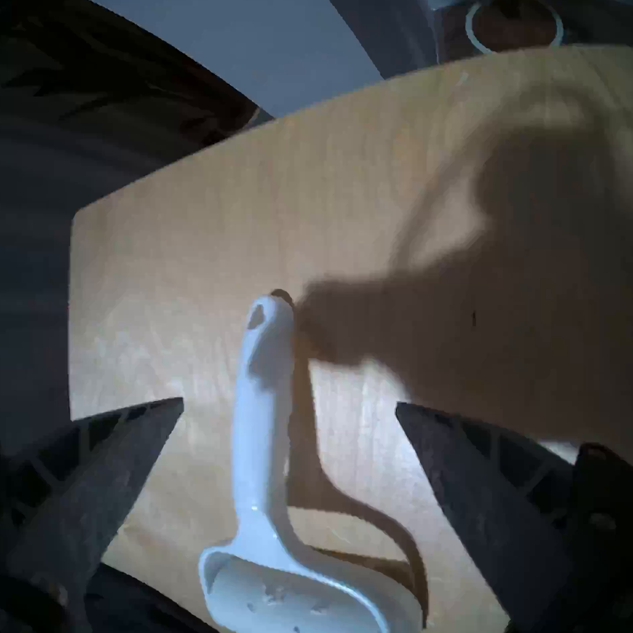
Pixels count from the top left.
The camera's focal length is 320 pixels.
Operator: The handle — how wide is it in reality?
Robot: 27 mm
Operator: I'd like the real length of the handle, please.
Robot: 104 mm
